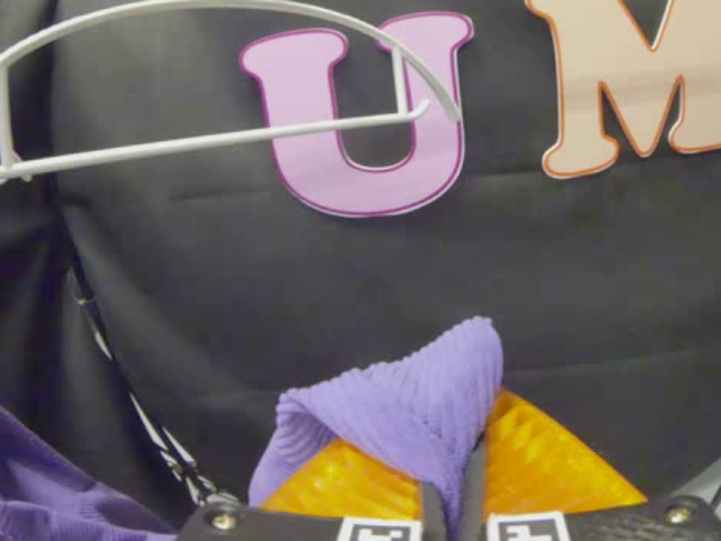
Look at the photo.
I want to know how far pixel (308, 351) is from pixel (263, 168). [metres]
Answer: Around 0.314 metres.
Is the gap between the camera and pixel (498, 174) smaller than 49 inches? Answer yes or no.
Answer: Yes.
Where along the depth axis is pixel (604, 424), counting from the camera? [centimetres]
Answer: Around 79.9 centimetres.
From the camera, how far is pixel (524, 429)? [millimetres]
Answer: Around 112 millimetres.
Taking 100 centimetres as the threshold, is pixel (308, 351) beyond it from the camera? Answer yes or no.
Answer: No.
